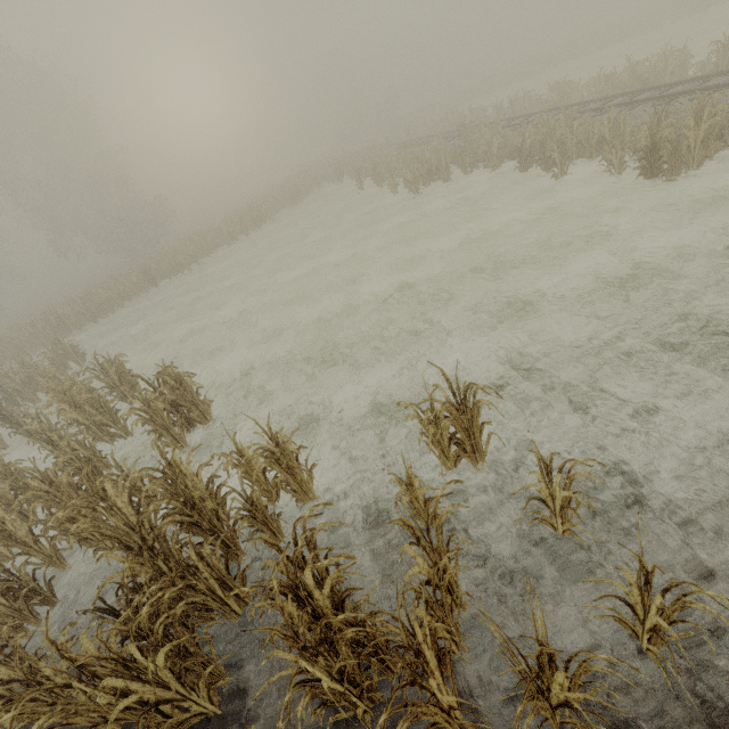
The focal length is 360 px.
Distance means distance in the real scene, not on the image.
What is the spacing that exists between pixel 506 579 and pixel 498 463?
155cm

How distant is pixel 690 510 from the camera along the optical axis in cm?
382

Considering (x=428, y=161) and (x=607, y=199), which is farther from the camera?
(x=428, y=161)

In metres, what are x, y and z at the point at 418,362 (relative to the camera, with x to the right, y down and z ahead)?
(1.16, -0.04, 7.82)

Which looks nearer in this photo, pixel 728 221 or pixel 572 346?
pixel 572 346

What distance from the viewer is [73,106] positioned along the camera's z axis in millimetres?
32656

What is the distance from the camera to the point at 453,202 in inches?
650

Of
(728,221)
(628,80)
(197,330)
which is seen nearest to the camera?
(728,221)

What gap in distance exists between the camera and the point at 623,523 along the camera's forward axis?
3951 millimetres

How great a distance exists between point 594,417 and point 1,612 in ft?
29.7

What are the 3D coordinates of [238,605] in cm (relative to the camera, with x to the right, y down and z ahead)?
(-159, 305, 461)

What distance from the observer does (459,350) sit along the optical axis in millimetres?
7633

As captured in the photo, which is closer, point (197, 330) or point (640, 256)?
point (640, 256)

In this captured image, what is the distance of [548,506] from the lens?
3.79 metres

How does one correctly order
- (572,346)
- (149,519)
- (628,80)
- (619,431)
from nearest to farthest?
(149,519), (619,431), (572,346), (628,80)

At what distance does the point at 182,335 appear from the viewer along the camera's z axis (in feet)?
50.8

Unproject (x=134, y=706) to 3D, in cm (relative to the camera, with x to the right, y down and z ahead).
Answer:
(-220, 328, 349)

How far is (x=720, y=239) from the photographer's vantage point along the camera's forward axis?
7.36 meters
